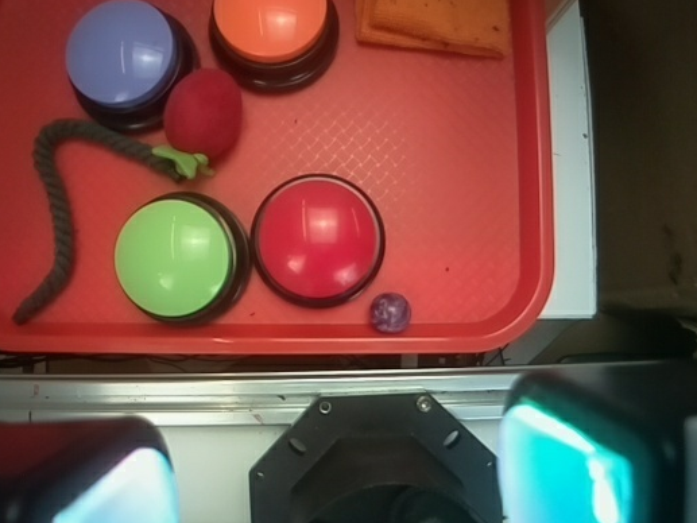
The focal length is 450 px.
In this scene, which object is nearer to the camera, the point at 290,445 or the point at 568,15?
the point at 290,445

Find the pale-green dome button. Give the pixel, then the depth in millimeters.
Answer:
(174, 254), 260 millimeters

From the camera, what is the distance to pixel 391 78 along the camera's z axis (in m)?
0.309

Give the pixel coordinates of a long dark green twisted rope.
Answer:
[62, 231]

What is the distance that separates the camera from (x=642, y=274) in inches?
12.13

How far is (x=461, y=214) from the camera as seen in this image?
30.3cm

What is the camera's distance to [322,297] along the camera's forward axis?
10.98 inches

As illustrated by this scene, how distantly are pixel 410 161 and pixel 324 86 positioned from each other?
0.254 feet

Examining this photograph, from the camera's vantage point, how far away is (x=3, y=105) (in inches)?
11.64

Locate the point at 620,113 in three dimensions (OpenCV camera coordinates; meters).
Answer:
(0.193, -0.105, 0.310)

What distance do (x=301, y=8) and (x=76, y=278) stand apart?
0.747 ft

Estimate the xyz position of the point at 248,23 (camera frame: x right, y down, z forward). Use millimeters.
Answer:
(-61, -146, 273)

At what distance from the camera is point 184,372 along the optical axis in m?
0.284

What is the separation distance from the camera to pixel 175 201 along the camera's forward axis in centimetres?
26.6

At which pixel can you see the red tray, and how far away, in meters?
(472, 157), 0.307 meters

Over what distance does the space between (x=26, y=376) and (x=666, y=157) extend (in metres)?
0.466

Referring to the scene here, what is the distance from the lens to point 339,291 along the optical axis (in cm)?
27.8

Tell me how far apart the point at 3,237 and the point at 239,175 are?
16.9cm
